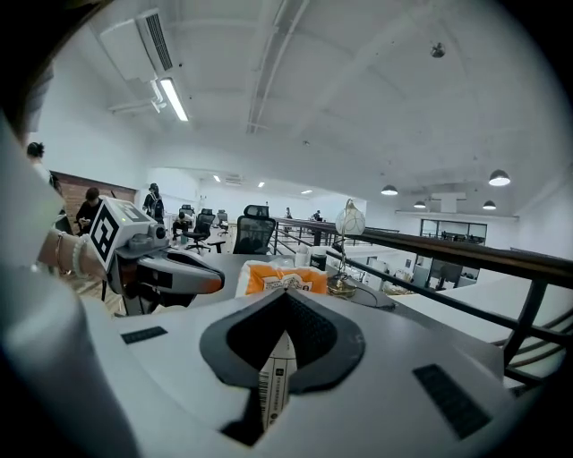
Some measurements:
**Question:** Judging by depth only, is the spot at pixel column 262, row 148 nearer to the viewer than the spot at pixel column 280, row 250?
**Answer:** no

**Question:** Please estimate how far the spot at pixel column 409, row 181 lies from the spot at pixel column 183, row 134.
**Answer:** 7.29 metres

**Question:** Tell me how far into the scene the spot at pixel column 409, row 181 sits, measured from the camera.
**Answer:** 3.80 metres

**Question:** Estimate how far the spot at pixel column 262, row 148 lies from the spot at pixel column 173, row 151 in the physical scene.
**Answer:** 2.53 metres

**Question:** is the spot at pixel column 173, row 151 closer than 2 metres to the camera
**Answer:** no

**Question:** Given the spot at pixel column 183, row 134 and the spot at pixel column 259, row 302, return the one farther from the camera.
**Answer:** the spot at pixel column 183, row 134

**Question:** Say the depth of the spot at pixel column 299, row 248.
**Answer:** 0.75 metres

